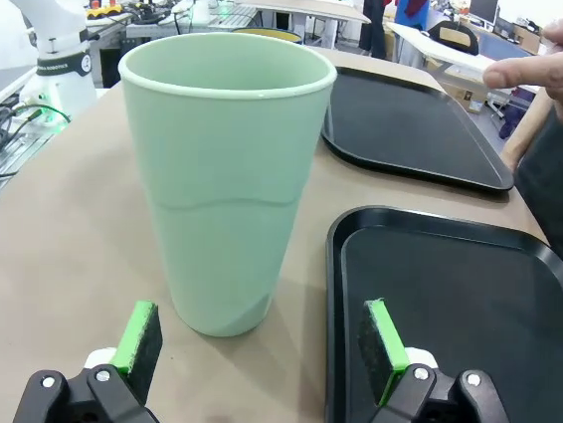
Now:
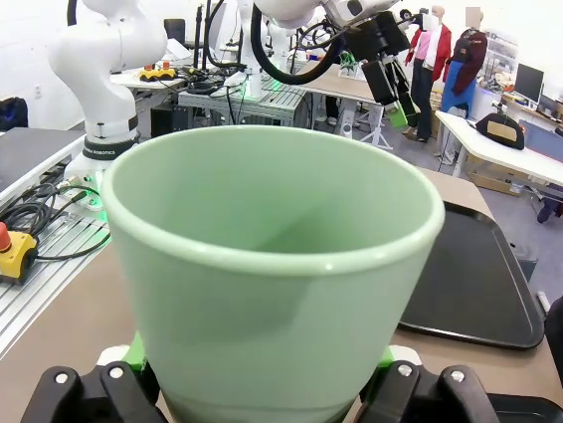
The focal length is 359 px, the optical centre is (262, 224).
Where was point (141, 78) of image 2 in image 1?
[89, 17]
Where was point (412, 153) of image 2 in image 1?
hidden
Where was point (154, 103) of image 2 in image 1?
[103, 43]
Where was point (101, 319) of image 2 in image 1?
[60, 184]
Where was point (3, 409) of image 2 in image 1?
out of view
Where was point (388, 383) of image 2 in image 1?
on the gripper
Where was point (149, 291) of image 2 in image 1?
on the gripper
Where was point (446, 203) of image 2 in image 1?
[399, 80]
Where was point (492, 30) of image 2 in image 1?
out of view
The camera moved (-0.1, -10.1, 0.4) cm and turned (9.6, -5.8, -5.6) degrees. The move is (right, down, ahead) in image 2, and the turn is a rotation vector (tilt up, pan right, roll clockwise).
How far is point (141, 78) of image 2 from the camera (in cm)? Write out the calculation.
Match in image 1: (89, 17)
Lens distortion: too large to triangulate
Estimated depth ≈ 174.4 cm
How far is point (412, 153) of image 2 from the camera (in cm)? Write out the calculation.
Match in image 1: hidden, so can't triangulate
Estimated depth ≈ 327.4 cm
